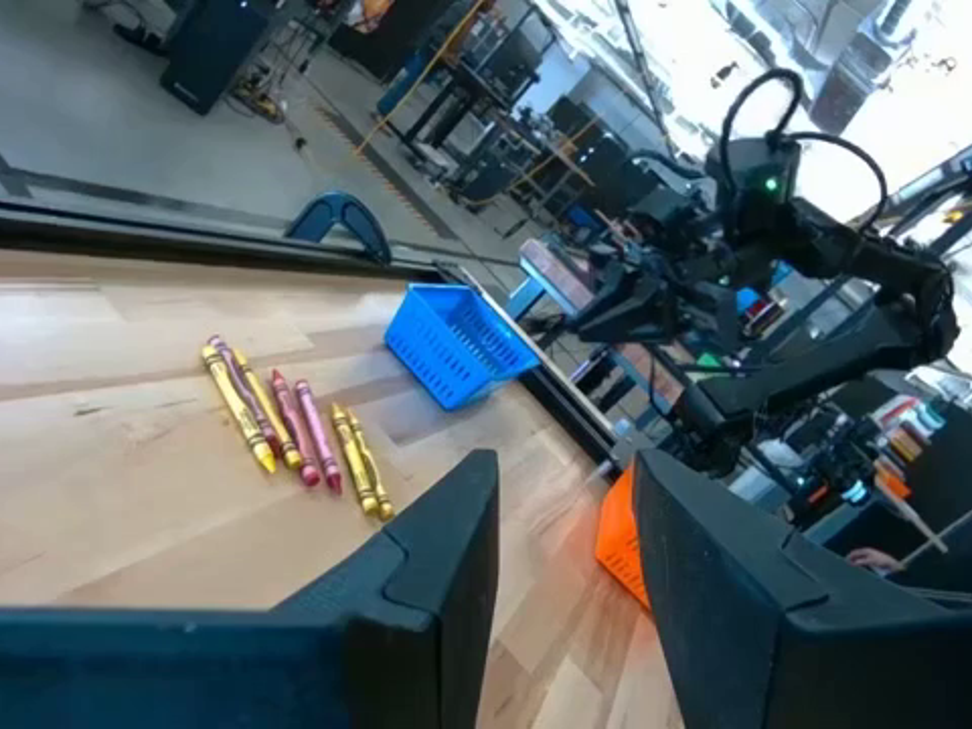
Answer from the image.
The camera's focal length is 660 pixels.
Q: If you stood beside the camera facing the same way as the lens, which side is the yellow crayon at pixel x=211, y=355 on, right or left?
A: Left.
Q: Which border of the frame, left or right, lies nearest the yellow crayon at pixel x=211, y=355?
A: Left.
